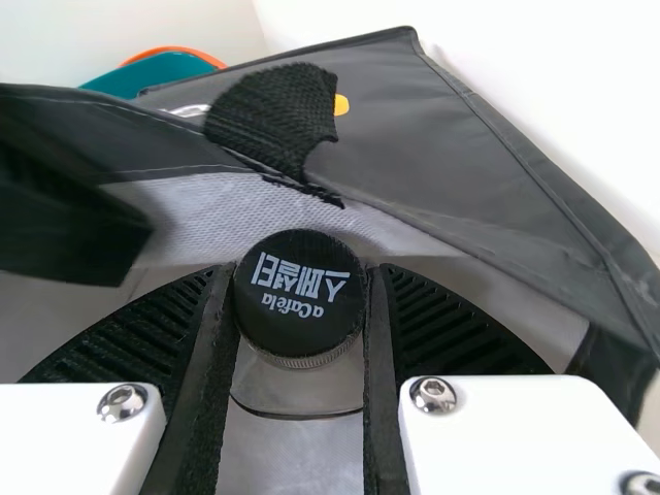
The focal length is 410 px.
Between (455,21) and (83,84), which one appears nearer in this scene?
(455,21)

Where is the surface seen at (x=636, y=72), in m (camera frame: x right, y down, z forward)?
(0.206, -0.118, 0.270)

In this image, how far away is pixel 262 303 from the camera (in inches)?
4.25

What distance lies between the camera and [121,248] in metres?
0.115

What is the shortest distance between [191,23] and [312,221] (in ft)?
2.414

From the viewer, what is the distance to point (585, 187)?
0.354 m

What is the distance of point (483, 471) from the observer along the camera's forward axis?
5.3 cm

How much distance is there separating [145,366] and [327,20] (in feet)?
1.925

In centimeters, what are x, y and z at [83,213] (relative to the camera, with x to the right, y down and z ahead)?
(-6.4, -0.9, 10.3)

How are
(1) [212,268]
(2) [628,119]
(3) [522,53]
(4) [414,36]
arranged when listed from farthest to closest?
(4) [414,36] > (3) [522,53] > (2) [628,119] > (1) [212,268]

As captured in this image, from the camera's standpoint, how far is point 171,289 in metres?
0.103

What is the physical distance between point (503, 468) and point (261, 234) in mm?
97

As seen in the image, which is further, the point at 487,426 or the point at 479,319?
the point at 479,319

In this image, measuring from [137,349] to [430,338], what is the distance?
0.060m

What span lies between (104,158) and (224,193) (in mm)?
35

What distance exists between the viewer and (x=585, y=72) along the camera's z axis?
299 mm

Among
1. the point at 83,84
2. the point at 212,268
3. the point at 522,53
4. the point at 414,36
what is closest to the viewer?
the point at 212,268

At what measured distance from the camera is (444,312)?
3.66 inches

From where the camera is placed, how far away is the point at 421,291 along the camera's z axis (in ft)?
0.332

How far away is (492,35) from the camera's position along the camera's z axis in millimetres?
349

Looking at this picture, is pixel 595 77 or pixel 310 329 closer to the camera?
pixel 310 329

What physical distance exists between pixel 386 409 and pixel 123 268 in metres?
0.090

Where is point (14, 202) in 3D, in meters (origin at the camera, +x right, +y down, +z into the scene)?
(-0.074, -0.010, 0.094)
